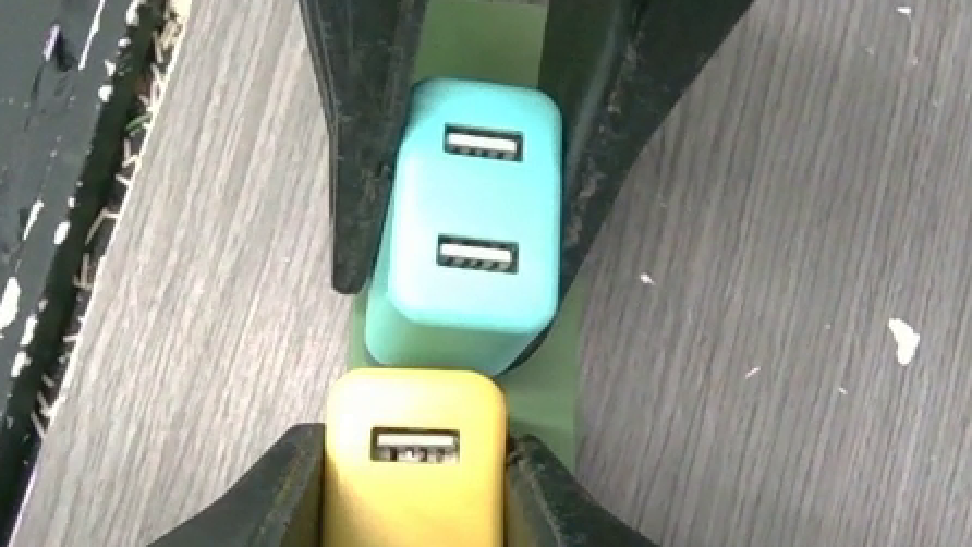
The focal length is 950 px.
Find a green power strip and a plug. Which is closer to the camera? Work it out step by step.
Green power strip: pixel (482, 33), depth ≈ 20.2 cm
Plug: pixel (469, 260), depth ≈ 14.1 cm
Compare the depths: 14.1 < 20.2
Closer to the camera: plug
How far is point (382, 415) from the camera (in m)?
0.131
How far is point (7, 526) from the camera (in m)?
0.224
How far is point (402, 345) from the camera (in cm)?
14.5
